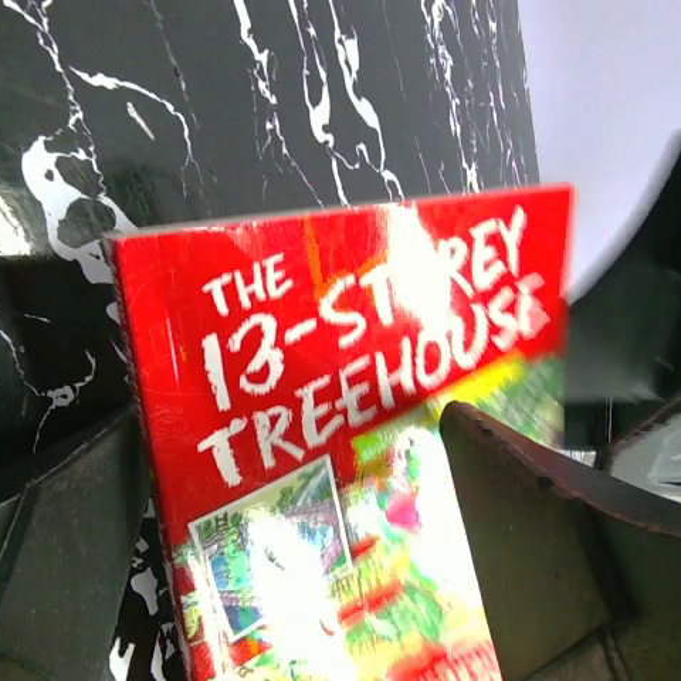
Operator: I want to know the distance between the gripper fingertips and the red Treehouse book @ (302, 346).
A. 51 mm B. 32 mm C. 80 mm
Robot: B. 32 mm
